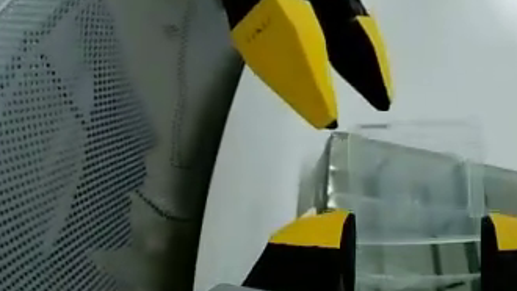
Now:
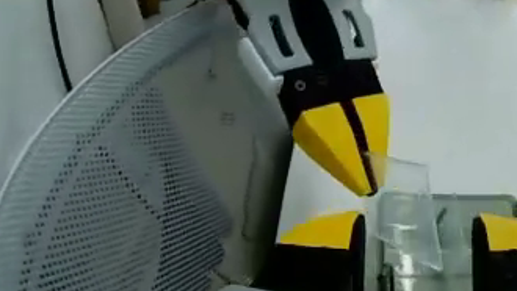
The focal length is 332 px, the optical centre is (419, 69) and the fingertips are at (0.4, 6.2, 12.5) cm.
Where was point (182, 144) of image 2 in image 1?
[121, 55]
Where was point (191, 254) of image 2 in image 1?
[114, 171]
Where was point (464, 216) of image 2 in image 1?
[411, 170]
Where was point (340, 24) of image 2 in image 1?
out of view
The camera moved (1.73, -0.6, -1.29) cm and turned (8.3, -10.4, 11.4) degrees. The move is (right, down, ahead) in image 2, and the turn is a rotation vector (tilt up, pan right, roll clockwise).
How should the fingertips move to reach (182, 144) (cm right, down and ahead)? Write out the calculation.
Match in image 1: (121, 55)
Lens distortion: too large to triangulate
Estimated depth ≈ 19.7 cm
Right of the camera ≈ -17.7 cm
Down from the camera ≈ 5.7 cm
Offset = (right, down, depth) − fingertips = (-17.7, 5.7, 19.7) − (0.4, 6.2, 12.5) = (-18.1, -0.5, 7.2) cm
Between the fingers? no
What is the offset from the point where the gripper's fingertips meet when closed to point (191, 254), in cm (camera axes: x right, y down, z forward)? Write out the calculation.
Match in image 1: (114, 171)
Lens distortion: too large to triangulate
Estimated depth ≈ 17.2 cm
Right of the camera ≈ -16.7 cm
Down from the camera ≈ 13.6 cm
Offset = (right, down, depth) − fingertips = (-16.7, 13.6, 17.2) − (0.4, 6.2, 12.5) = (-17.1, 7.4, 4.7) cm
Between the fingers? no
